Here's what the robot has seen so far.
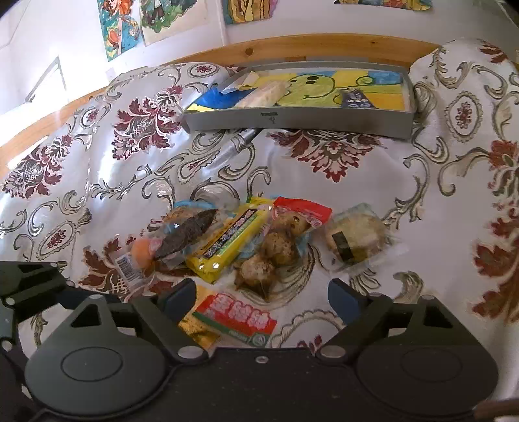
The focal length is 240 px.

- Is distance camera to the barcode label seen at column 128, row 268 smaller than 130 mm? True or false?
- False.
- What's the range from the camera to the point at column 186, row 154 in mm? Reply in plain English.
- The camera is 377 mm from the point at column 186, row 154.
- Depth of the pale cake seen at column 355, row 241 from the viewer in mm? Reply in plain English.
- Close to 176 mm.
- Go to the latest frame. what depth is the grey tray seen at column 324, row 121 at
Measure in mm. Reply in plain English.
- I'd say 267 mm.
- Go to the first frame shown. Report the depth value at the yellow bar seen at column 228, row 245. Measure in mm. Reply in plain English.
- It's roughly 215 mm from the lens.
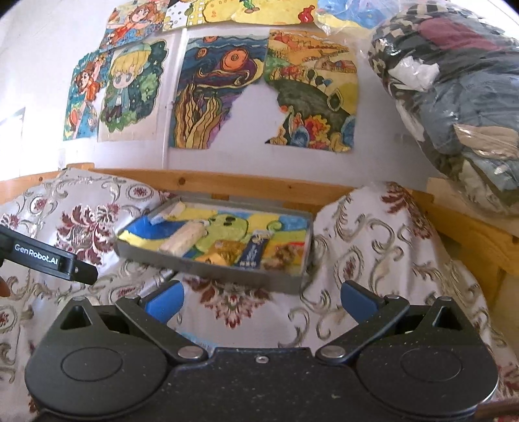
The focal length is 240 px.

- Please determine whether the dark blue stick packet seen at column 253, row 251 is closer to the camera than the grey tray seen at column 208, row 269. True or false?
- False.
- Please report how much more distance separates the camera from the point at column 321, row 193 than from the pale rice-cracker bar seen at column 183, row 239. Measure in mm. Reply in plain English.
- Estimated 145 mm.
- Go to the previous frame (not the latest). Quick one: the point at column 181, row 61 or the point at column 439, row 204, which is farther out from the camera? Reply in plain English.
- My answer is the point at column 181, row 61.
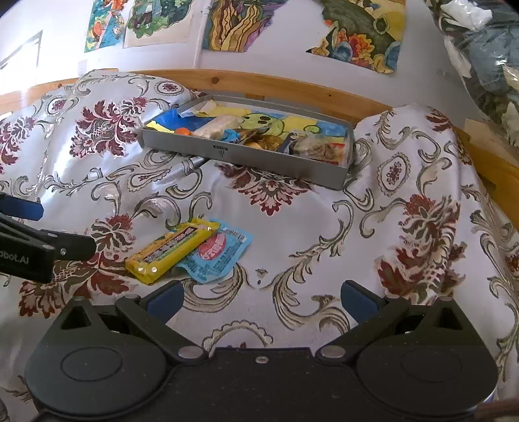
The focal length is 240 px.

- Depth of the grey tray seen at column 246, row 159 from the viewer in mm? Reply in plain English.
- 336 mm, roughly.
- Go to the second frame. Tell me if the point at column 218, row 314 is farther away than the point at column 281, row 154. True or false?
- False.
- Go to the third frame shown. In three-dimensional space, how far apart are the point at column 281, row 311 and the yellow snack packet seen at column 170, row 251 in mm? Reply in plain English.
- It's about 124 mm.
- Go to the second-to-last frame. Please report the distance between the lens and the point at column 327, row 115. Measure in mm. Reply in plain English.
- Around 585 mm.
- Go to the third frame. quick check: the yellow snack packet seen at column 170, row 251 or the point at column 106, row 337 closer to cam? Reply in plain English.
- The point at column 106, row 337 is in front.
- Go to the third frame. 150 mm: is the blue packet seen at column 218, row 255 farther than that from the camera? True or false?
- True.
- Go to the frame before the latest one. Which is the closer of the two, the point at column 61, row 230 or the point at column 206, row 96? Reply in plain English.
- The point at column 61, row 230 is nearer the lens.
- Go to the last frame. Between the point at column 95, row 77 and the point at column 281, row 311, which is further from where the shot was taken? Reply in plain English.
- That's the point at column 95, row 77.
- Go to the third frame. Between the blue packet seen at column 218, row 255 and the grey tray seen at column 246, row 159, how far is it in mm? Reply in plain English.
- Around 152 mm.
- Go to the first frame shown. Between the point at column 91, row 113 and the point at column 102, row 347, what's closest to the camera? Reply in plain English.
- The point at column 102, row 347, it seems.
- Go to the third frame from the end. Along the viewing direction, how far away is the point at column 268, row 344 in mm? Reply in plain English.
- About 148 mm.
